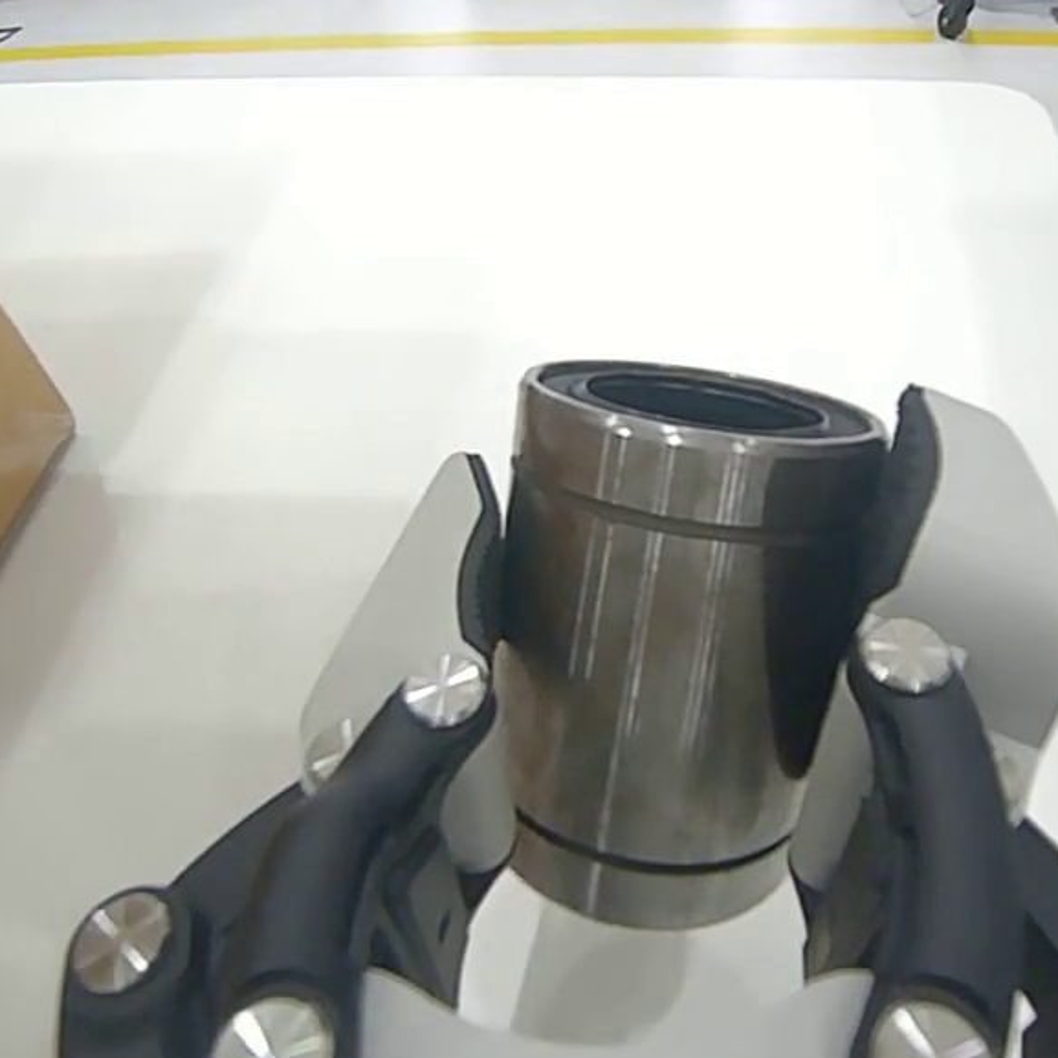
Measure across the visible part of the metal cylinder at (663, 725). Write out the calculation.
True size ≈ 7.4 cm
Opposite edges: (639, 924), (708, 373)
Size in the image = sqrt((708 - 639)^2 + (924 - 373)^2) = 555 px
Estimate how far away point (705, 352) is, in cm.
28.4
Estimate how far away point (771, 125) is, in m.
0.386
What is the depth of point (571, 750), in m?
0.106
